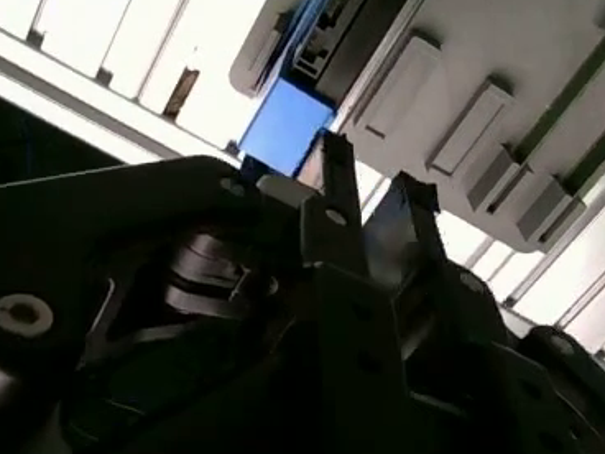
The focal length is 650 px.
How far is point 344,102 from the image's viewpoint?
0.199 meters

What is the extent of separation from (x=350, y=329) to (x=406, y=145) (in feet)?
0.916

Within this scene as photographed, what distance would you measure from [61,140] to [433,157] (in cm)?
103.6

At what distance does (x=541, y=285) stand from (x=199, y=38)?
0.830 feet

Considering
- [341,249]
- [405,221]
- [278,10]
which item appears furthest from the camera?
[278,10]

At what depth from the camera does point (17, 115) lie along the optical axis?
4.007ft

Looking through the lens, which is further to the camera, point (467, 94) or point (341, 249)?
point (467, 94)

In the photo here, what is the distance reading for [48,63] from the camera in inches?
13.90

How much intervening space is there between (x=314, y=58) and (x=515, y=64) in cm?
18.0

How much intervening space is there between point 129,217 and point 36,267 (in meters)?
0.019

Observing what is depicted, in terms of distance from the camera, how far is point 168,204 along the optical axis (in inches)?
4.04

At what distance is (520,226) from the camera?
367mm

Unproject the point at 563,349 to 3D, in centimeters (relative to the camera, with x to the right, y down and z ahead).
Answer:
(4.8, 2.3, 11.9)

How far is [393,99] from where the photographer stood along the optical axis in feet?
1.107

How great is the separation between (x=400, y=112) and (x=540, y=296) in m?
0.159

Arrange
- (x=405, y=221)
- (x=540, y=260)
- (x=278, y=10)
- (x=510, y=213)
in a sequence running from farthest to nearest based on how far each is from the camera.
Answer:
1. (x=540, y=260)
2. (x=510, y=213)
3. (x=278, y=10)
4. (x=405, y=221)

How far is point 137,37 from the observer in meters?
0.346

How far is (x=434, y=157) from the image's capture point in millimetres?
352

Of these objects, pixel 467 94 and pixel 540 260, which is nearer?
pixel 467 94

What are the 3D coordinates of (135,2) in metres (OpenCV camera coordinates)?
(-0.085, -0.115, 0.337)

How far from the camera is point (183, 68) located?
352 mm

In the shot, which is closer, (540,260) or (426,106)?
(426,106)

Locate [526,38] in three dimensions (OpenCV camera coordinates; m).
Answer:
(0.114, -0.095, 0.327)
